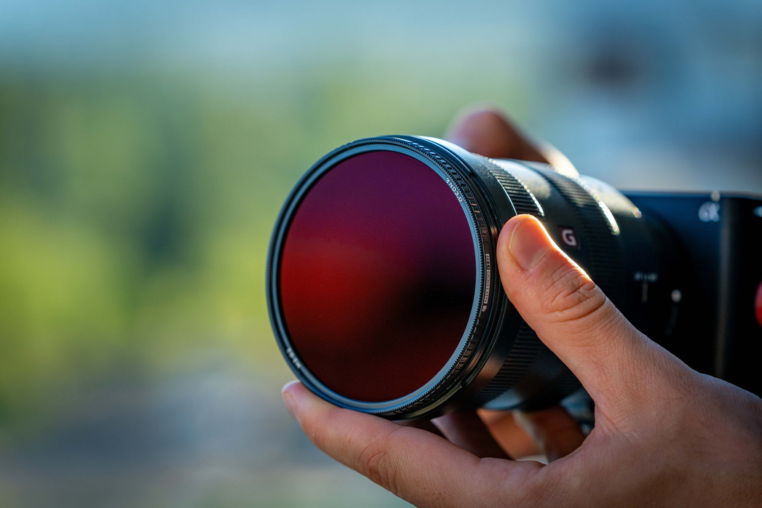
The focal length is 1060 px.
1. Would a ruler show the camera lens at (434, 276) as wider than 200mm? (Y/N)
N
